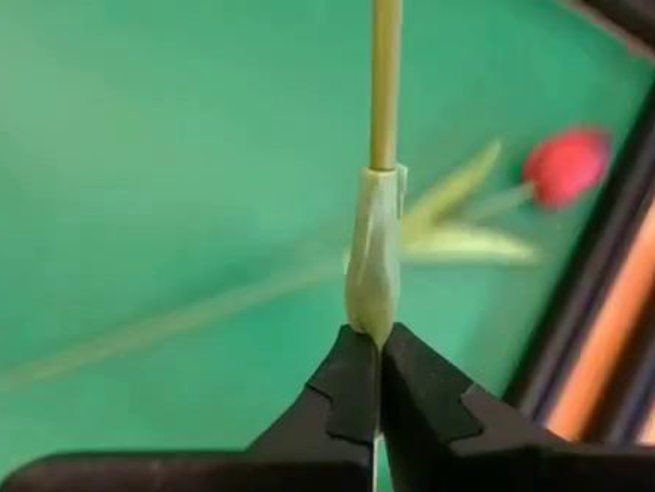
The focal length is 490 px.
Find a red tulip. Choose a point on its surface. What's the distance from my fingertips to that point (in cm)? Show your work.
Where the fingertips would meet: pixel (364, 347), depth ≈ 10.9 cm
Red tulip: pixel (567, 163), depth ≈ 26.5 cm
Ahead = object depth − fingertip depth = 26.5 − 10.9 = 15.6 cm
Right of the fingertips ≈ 12.7 cm
Down from the fingertips ≈ -7.4 cm
Total distance = √(ahead² + right² + down²) = √(15.6² + 12.7² + (-7.4)²) = 21.4 cm
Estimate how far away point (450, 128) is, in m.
0.28
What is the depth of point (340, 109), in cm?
26.9
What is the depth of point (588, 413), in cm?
29.0
